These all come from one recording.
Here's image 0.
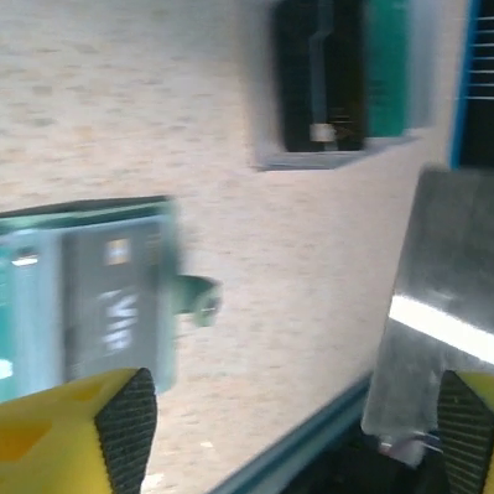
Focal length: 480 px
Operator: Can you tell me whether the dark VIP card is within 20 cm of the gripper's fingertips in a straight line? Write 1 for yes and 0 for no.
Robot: 1
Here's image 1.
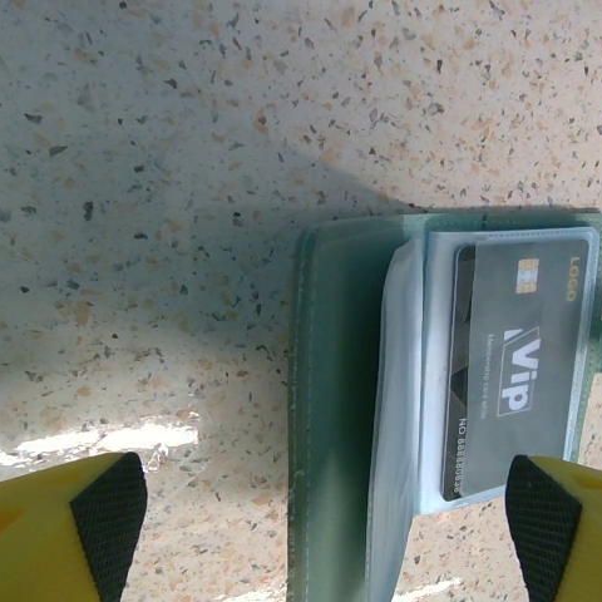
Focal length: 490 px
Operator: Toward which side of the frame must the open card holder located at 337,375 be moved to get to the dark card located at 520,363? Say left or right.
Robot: right
